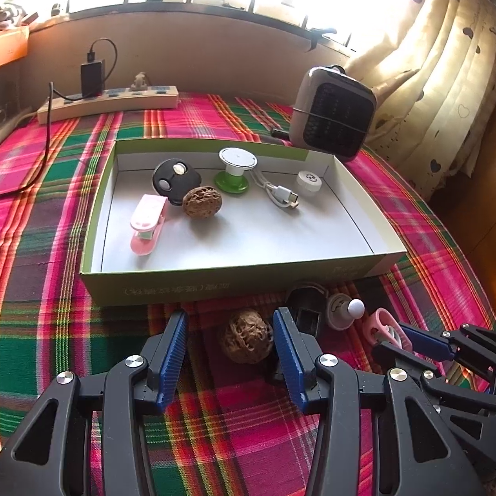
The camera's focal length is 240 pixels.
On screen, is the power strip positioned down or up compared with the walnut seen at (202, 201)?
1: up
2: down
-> 1
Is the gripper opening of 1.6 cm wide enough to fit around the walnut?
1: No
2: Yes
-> 1
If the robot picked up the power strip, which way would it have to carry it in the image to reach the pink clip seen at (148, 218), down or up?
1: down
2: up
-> 1
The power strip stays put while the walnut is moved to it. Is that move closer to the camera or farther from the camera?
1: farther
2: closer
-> 1
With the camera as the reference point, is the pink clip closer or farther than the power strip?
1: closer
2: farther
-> 1
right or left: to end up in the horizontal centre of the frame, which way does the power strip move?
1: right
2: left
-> 1
